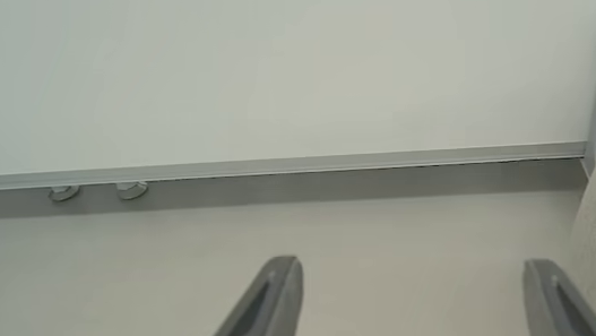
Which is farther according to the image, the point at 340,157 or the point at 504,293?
the point at 340,157

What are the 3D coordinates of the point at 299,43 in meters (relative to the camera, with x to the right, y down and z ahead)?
(0.003, -0.115, 0.539)

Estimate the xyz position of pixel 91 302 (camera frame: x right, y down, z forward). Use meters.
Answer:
(-0.215, 0.143, 0.613)

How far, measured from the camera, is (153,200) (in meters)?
0.739

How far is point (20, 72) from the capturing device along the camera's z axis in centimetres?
60.5

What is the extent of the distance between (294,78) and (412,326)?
265mm

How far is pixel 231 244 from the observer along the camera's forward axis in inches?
25.33

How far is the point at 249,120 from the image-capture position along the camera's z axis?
599 millimetres

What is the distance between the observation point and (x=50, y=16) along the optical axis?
562 mm

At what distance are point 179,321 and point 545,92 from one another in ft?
1.406

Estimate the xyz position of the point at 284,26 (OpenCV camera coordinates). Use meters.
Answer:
(-0.010, -0.128, 0.532)

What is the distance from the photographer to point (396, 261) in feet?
1.877

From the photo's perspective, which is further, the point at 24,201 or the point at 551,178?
the point at 24,201

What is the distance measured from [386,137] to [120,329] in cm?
33.1

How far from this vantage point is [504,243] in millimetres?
559

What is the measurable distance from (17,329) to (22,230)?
16.9cm

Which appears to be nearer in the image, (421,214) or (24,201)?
(421,214)

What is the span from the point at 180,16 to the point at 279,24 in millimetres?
90

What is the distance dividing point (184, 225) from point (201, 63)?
0.209 m

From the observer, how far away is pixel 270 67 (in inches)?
21.97

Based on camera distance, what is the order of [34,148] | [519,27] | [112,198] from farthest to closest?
[112,198] → [34,148] → [519,27]

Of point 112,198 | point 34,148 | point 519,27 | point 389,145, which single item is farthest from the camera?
point 112,198

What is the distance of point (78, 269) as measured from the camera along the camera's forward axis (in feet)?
2.161
